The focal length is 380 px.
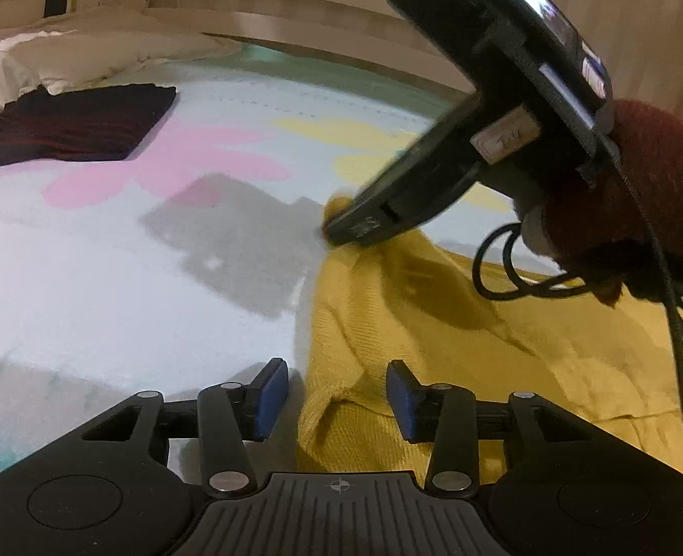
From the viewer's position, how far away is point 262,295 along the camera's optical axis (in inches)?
6.80

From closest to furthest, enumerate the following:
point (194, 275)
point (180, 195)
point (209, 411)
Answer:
point (209, 411) < point (194, 275) < point (180, 195)

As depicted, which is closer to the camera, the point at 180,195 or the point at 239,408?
the point at 239,408

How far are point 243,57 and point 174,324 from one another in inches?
31.72

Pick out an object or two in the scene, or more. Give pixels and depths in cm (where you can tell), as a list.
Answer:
- mustard yellow knitted garment (470, 331)
- flowered bedspread (90, 259): 16.0 cm
- folded dark maroon garment (75, 123): 26.5 cm

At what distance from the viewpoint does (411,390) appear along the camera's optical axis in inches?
4.13

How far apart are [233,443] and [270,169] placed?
25.6cm

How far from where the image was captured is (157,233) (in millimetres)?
192

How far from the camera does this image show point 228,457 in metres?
0.068

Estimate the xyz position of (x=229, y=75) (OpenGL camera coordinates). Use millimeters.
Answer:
(-191, 348, -567)

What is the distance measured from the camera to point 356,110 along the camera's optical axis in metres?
0.534

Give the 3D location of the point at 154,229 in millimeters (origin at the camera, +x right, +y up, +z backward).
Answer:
(-105, 28, -194)

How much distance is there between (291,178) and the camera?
0.944 ft

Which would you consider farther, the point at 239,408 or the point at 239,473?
the point at 239,408

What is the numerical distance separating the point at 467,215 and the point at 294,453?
264 mm

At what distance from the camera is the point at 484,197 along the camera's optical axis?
373 mm

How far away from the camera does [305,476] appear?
2.50 inches

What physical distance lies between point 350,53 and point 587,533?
962mm
